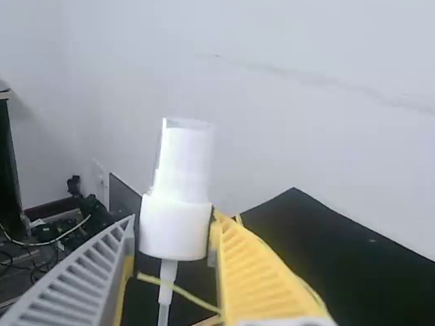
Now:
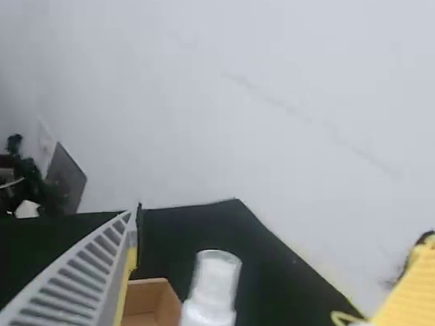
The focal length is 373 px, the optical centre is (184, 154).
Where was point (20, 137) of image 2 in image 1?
[77, 177]
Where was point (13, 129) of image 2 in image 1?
[69, 173]
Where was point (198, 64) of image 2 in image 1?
[215, 64]
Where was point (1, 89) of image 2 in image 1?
[48, 140]
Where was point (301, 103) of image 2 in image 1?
[330, 73]
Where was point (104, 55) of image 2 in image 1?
[126, 82]
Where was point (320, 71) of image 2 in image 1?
[340, 36]
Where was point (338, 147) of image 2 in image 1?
[383, 109]
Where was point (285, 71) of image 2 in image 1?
[304, 46]
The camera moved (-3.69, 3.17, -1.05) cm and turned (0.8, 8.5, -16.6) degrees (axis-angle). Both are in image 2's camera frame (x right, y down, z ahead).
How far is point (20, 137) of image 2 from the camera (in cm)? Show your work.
Match in image 1: (77, 177)
Lens distortion: small
Without the rotation = (77, 177) rotated by (-0.8, -8.5, 16.6) degrees = (12, 142)
Shift in x = 12 - 20 = -8 px, too small to triangulate
Depth ~ 179.2 cm
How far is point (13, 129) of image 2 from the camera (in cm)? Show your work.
Match in image 1: (69, 173)
Lens distortion: small
Without the rotation = (69, 173) rotated by (-0.8, -8.5, 16.6) degrees = (4, 135)
Shift in x = 4 - 13 = -9 px, too small to triangulate
Depth ~ 175.2 cm
